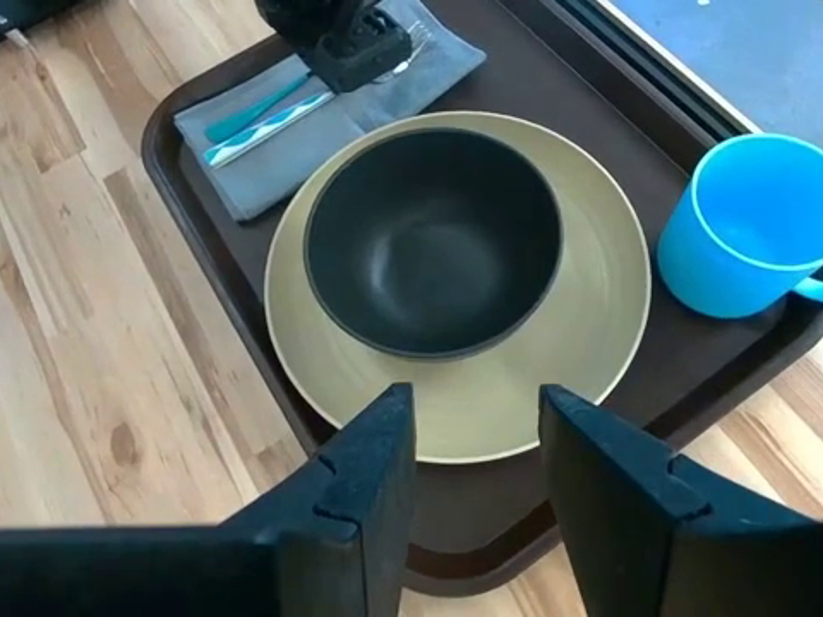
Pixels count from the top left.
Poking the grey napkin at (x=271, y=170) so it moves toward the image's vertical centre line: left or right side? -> left
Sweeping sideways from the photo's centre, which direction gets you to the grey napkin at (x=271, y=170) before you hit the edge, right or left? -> left
